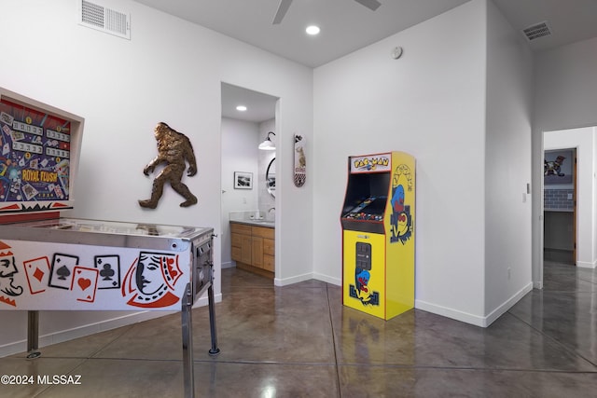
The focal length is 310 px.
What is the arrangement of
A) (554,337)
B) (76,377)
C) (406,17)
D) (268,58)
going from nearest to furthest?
(76,377), (554,337), (406,17), (268,58)

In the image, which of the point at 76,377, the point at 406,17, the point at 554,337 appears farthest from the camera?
the point at 406,17

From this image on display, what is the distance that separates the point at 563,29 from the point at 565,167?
457 cm

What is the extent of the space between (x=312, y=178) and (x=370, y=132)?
1.11 metres

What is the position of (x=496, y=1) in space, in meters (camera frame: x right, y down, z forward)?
(1.88, -1.88, 2.94)

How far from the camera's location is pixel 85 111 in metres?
2.68

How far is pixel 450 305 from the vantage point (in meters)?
3.13

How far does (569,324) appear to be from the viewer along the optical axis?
296 cm

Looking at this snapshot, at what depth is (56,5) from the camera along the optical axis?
8.29 ft

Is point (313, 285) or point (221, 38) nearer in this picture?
point (221, 38)

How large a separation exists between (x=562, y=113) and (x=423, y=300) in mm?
3027

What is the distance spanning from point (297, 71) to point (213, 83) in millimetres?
1367

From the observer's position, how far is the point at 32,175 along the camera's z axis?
6.55 ft

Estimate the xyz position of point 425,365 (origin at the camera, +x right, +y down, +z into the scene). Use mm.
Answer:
(927, 1216, 2250)

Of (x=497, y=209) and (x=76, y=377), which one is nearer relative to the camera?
(x=76, y=377)

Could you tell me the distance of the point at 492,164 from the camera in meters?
3.03

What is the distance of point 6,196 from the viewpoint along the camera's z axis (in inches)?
71.2

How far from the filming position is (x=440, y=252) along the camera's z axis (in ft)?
10.5

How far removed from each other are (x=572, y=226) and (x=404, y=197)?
5.78 m

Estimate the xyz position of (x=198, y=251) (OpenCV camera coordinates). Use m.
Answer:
(-0.61, 0.32, 1.87)

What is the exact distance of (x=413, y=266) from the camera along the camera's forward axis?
339 cm

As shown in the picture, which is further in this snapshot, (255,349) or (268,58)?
(268,58)

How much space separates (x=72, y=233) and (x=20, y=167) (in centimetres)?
66
